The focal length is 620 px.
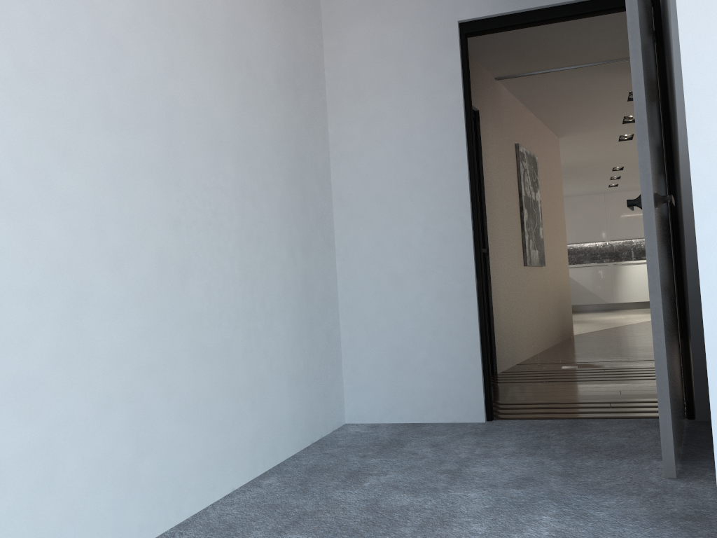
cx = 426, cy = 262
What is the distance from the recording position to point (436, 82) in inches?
128

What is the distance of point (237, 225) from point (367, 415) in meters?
1.37

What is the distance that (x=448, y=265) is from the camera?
3.22 metres

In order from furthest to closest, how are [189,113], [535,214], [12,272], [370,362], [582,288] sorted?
[582,288]
[535,214]
[370,362]
[189,113]
[12,272]

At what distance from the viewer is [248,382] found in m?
2.43

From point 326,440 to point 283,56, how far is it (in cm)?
186

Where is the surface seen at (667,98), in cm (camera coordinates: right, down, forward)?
(117, -80, 299)

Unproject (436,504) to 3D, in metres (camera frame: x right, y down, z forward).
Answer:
(0.03, 0.78, 2.00)

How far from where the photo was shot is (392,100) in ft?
10.9

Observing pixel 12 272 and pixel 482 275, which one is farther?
pixel 482 275

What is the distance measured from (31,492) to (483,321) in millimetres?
2133

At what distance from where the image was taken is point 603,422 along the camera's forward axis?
9.77 ft

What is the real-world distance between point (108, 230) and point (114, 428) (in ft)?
1.85

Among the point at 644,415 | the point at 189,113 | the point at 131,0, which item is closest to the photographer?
the point at 131,0

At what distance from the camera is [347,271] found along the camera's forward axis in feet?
11.0

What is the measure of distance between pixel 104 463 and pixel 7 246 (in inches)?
25.4

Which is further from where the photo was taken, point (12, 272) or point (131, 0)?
point (131, 0)

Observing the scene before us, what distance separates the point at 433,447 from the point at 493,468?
0.44m

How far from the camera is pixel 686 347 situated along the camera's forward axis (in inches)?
116

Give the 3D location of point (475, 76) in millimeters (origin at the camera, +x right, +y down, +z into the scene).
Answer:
(389, -1474, 4880)

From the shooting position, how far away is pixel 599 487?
81.3 inches

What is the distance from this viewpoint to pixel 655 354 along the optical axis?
2127mm

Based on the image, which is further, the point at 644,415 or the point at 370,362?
the point at 370,362
